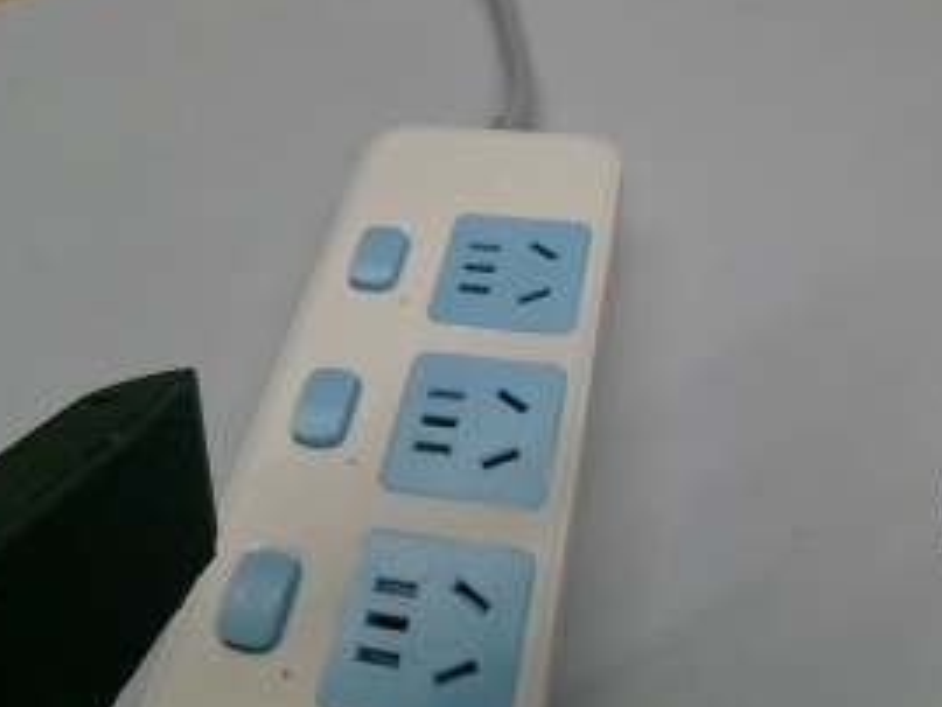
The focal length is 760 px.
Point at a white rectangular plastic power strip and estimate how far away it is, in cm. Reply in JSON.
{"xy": [351, 691], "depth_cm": 13.3}
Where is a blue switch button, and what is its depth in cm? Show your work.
Position in the image: (264, 582)
Endpoints: (242, 650), (273, 549)
Size in pixels = √((273 − 242)² + (650 − 549)²) = 106 px
Physical size ≈ 1.9 cm
Depth = focal length × physical size ÷ size in pixels = 760 × 1.9 ÷ 106 = 13.6 cm
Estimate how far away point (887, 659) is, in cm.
15.8
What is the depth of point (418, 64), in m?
0.270
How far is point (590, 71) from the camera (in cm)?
26.1
